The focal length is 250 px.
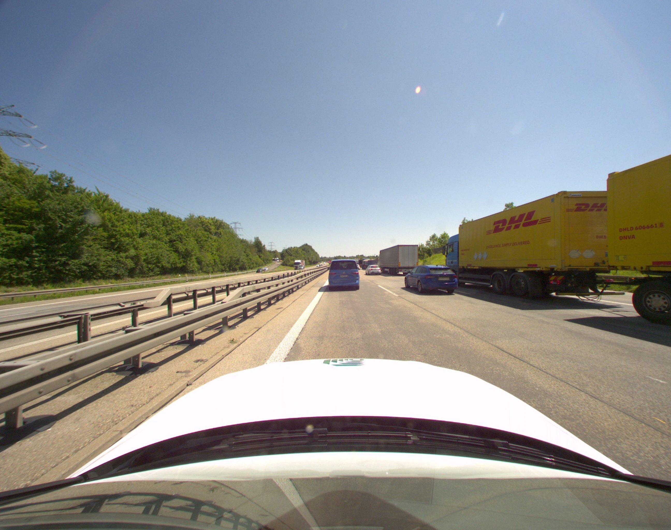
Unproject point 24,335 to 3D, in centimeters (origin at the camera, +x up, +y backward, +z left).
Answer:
(-125, -439, 553)

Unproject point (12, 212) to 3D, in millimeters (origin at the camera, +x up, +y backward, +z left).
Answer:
(4681, -23409, 30610)

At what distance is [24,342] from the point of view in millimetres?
5724

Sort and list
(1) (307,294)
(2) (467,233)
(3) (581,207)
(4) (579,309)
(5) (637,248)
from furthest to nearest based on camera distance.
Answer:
(2) (467,233)
(1) (307,294)
(3) (581,207)
(4) (579,309)
(5) (637,248)

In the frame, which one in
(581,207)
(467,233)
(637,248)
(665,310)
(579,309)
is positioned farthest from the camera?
(467,233)

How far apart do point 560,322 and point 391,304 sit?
15.6ft

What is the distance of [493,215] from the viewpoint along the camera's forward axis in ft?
41.1

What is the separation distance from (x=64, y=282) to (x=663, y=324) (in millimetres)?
40173

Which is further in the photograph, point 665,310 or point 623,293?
point 623,293

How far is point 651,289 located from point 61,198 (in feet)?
134

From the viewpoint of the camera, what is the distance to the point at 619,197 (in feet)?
22.6

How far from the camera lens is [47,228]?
24630 mm

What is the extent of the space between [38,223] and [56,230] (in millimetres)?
1626

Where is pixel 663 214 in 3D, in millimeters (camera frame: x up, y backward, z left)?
(1152, -5975, -7692)

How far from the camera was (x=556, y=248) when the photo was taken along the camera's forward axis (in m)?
8.91

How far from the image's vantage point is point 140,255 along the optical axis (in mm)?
34722

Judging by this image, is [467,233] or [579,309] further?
[467,233]

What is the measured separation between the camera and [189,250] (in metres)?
48.0

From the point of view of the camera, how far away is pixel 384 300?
418 inches

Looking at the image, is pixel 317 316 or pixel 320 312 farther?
pixel 320 312

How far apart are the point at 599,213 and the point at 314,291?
1281 centimetres

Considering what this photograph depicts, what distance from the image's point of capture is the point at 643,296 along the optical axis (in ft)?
21.1

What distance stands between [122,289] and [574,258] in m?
36.2
